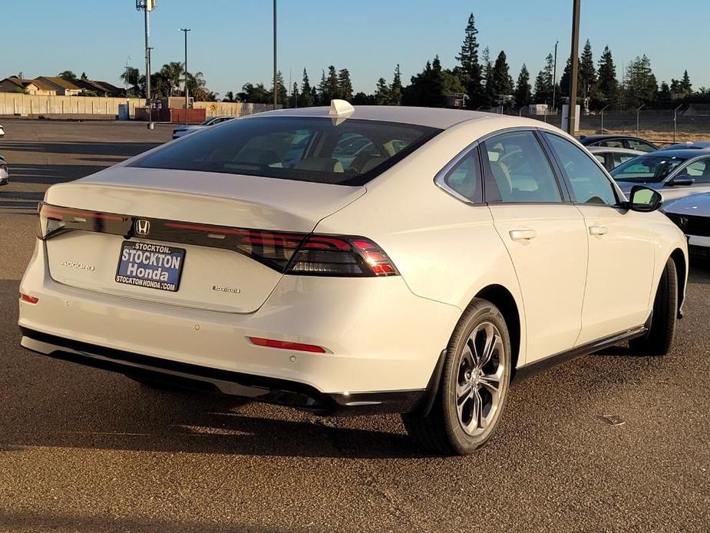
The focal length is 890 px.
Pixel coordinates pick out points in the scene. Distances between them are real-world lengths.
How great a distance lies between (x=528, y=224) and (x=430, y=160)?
2.42ft

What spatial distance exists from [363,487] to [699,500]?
146 centimetres

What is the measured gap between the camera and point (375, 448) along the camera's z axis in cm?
441

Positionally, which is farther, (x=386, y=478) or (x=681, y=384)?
(x=681, y=384)

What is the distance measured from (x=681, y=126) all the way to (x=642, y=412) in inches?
2834

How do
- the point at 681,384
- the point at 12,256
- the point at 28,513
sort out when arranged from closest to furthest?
the point at 28,513 < the point at 681,384 < the point at 12,256

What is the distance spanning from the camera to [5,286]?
27.2 feet

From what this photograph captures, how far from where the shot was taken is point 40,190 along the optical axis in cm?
1888

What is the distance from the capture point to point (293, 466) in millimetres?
4129

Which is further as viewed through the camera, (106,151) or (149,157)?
(106,151)

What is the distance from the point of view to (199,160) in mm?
4395

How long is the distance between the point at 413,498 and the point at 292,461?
67 cm

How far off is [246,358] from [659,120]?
80697 millimetres

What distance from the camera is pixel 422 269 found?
12.5 ft

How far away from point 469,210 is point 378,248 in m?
0.79

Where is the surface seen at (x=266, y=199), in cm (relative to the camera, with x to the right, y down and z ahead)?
(-37, -28, 371)

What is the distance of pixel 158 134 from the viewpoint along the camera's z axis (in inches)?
2522

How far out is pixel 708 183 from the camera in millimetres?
13898

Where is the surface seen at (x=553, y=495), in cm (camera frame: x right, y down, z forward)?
(86, 100, 387)

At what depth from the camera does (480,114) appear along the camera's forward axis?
502 cm

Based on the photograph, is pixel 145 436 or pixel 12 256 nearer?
pixel 145 436

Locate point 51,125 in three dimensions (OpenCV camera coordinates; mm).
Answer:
(-24036, -11166, 70562)

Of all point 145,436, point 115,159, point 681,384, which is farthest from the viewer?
point 115,159
